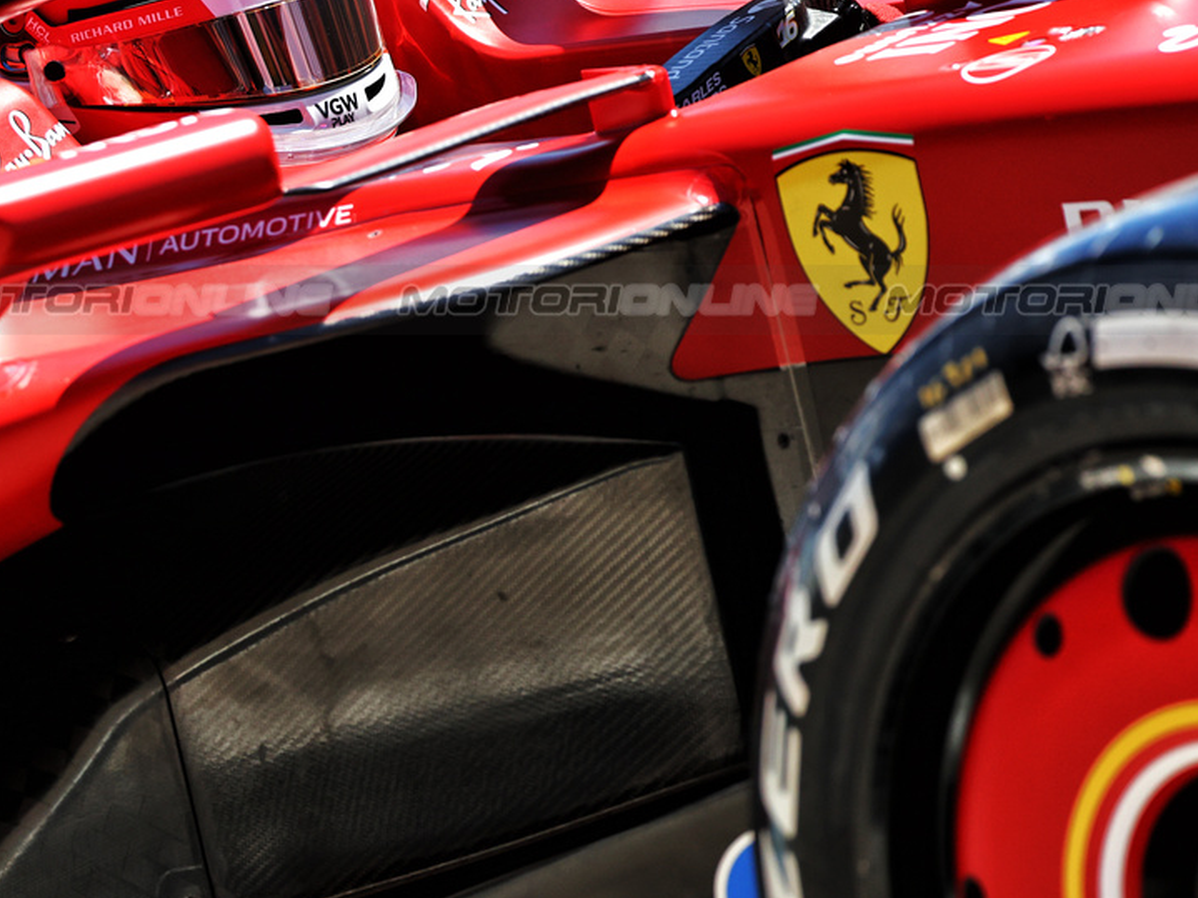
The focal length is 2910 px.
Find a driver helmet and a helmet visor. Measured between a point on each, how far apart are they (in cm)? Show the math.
Driver helmet: at (167, 5), depth ≈ 151.6 cm
Helmet visor: at (214, 52), depth ≈ 152.5 cm
Gap across the image ≈ 3.4 cm
Depth gap = 152.5 - 151.6 = 0.9 cm
Distance = sqrt(gap across the image^2 + depth gap^2) = sqrt(3.4^2 + 0.9^2) = 3.5 cm
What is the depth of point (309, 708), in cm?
115.7
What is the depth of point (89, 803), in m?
1.163
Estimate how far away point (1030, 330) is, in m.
0.929
